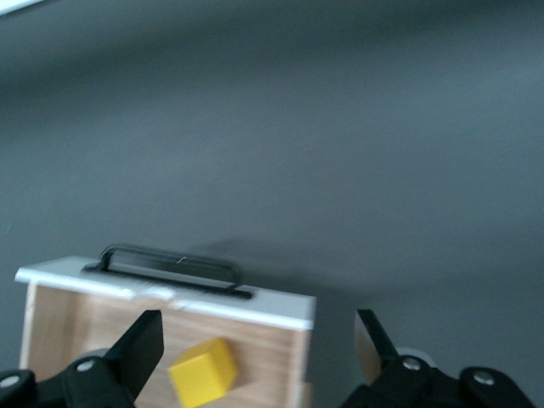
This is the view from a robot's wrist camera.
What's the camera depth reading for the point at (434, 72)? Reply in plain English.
Estimated at 44.4 centimetres.
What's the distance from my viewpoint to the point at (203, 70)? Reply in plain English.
48.7 centimetres from the camera.
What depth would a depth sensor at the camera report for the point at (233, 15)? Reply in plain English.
Roughly 47.4 centimetres.
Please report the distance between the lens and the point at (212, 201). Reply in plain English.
That's 49.9 centimetres.
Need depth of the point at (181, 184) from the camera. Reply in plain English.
It's about 50.4 centimetres away.
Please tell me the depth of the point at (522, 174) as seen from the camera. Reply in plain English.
It's about 44.0 centimetres away.
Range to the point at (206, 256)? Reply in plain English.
The depth is 50.8 centimetres.
